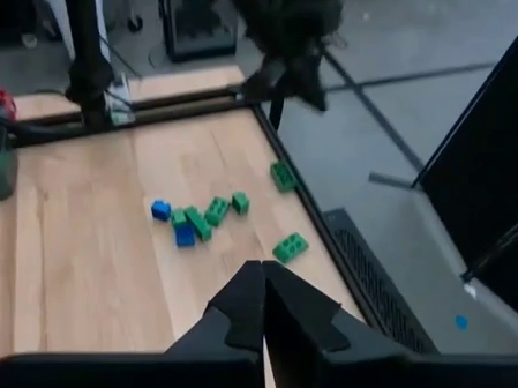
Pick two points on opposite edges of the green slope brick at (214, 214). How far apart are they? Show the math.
Actual span ≈ 5.6 cm
Endpoints: (210, 224), (223, 198)
Span in pixels = √((223 − 210)² + (224 − 198)²) = 29 px
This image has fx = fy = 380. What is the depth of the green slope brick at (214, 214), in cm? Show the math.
Distance = focal length × actual span / span in pixels = 380 × 5.6 / 29 = 73.4 cm
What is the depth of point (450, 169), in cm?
169.6
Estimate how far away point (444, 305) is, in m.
1.557
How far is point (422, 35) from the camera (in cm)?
300.2
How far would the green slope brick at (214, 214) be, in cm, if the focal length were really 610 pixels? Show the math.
Distance = focal length × actual span / span in pixels = 610 × 5.6 / 29 = 117.8 cm
